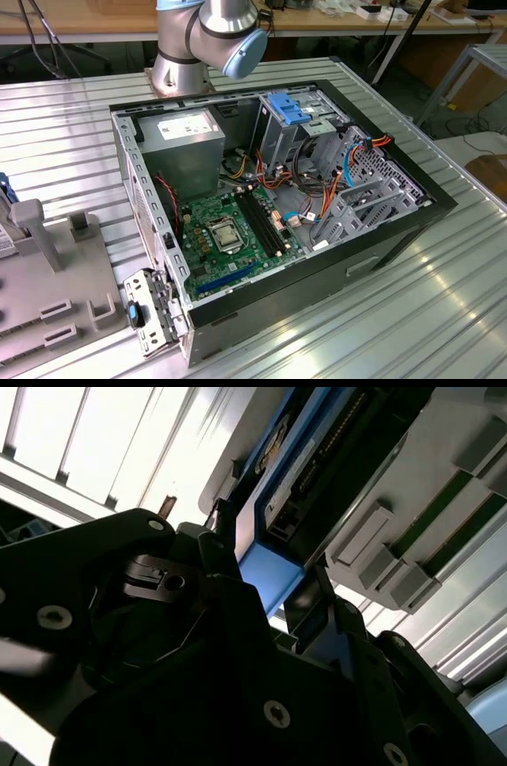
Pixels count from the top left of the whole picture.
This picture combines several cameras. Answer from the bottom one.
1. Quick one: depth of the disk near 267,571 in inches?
roughly 4.9 in
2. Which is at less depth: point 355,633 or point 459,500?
point 355,633
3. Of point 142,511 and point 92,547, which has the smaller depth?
point 92,547
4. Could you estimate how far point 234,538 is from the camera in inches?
roughly 5.2 in
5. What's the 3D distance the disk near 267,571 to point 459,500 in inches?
roughly 8.6 in
